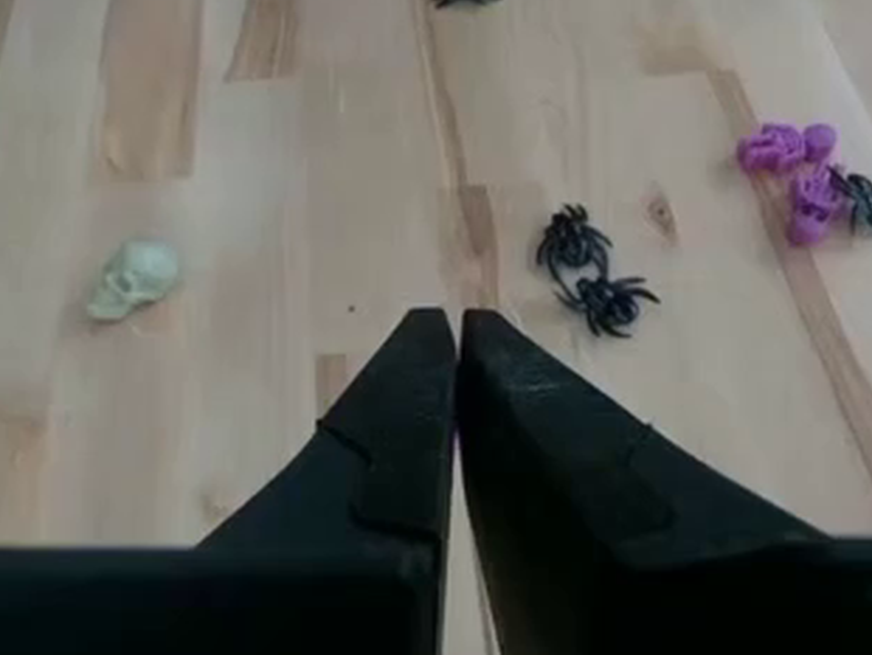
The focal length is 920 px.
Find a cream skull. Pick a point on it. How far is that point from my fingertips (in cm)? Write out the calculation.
Where the fingertips would meet: at (475, 365), depth ≈ 10.9 cm
Cream skull: at (139, 279), depth ≈ 31.0 cm
Ahead = object depth - fingertip depth = 31.0 - 10.9 = 20.1 cm
Right of the fingertips ≈ -9.4 cm
Down from the fingertips ≈ 0.5 cm
Total distance = sqrt(ahead^2 + right^2 + down^2) = sqrt(20.1^2 + (-9.4)^2 + 0.5^2) = 22.2 cm
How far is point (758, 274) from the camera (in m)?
0.314
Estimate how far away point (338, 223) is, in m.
0.334
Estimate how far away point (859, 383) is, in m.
0.289
